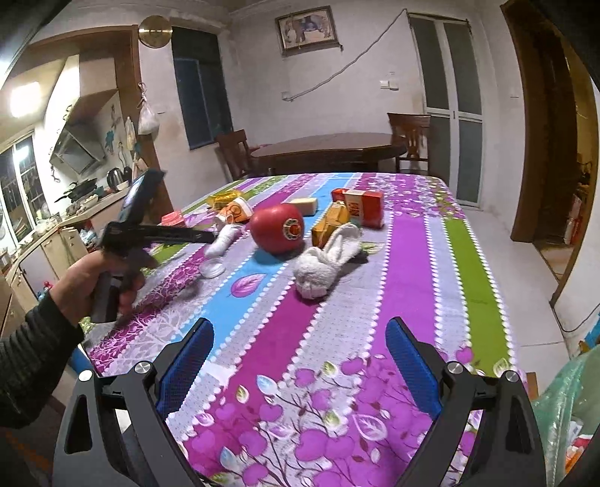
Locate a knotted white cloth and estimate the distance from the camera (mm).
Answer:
(326, 262), 234 mm

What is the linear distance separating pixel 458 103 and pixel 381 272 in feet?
7.685

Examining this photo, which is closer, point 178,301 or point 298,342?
point 298,342

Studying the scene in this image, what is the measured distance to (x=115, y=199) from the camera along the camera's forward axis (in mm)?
1242

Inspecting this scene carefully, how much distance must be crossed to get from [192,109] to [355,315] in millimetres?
2092

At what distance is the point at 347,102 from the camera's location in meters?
1.787

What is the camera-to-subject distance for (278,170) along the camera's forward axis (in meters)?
1.238

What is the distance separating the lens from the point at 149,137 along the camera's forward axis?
3.820ft

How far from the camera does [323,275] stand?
22.5 cm

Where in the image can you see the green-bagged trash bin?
(563,412)

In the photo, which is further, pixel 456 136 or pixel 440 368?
pixel 456 136

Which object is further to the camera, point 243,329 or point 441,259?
point 441,259

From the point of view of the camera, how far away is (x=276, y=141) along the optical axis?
7.328ft

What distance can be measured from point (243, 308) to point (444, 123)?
2380 millimetres

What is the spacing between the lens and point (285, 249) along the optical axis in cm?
30.7

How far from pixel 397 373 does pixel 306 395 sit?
0.070 metres

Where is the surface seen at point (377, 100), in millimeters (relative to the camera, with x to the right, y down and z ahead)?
(720, -1429, 1681)

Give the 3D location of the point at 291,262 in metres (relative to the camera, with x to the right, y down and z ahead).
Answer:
(-0.010, 0.009, 0.298)

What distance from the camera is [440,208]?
1.253 feet
